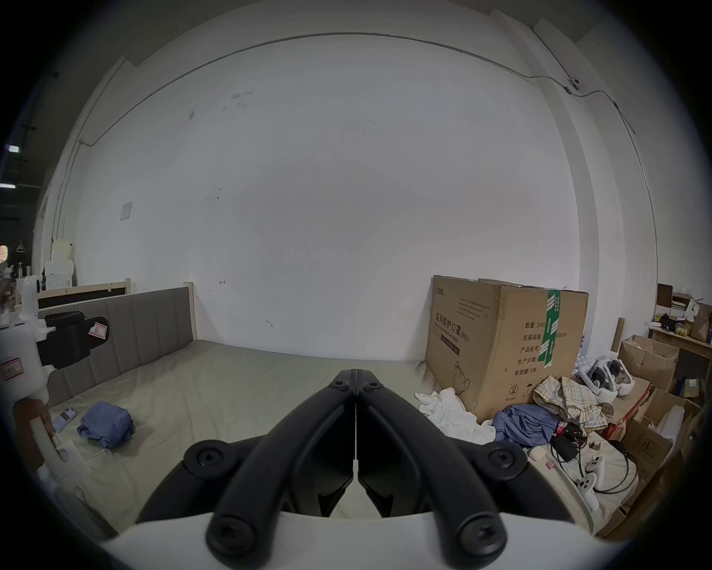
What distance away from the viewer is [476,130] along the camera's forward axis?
40.33 inches

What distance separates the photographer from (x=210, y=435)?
424mm

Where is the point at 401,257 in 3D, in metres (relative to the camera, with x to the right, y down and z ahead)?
(0.246, -0.155, 1.123)

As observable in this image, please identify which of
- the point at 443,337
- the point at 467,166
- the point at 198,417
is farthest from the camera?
the point at 467,166

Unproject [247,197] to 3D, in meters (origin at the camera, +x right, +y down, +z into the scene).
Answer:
(-0.659, -0.534, 1.107)

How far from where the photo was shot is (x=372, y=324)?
1155 millimetres

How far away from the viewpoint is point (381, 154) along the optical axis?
1073mm

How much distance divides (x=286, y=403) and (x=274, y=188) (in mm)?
1112

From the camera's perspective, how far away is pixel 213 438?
0.415 m

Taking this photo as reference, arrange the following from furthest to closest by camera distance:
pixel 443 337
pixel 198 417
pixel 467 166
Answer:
pixel 467 166, pixel 443 337, pixel 198 417

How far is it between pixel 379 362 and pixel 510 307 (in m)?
0.772

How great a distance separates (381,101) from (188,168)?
1449 mm

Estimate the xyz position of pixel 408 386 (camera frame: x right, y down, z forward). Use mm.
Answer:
(237, 452, 858)

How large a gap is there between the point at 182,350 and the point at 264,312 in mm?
589

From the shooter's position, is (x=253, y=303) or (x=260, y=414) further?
(x=253, y=303)

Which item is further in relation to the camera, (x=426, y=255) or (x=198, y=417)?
(x=426, y=255)

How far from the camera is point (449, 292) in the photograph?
0.907 metres

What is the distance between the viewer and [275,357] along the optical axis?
1.072 m

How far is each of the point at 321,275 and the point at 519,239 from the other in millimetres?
1284

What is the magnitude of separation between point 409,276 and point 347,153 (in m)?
0.803

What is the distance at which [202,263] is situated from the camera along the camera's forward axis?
1.141 meters

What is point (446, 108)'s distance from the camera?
40.15 inches

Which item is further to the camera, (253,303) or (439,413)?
(253,303)
